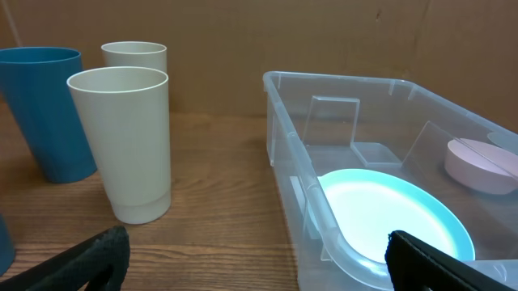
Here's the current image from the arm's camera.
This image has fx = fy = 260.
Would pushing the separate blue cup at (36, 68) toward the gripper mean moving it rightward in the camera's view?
Yes.
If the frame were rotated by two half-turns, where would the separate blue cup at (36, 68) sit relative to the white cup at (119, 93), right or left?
Left.
